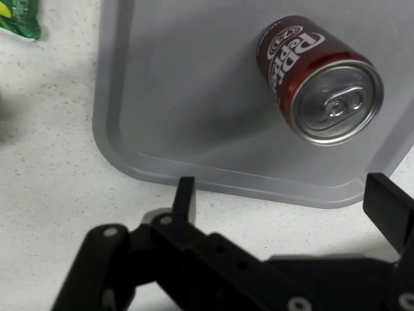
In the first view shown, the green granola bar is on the left.
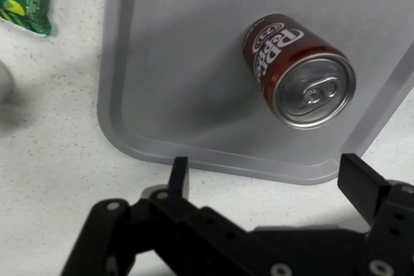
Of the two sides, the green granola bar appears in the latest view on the left.
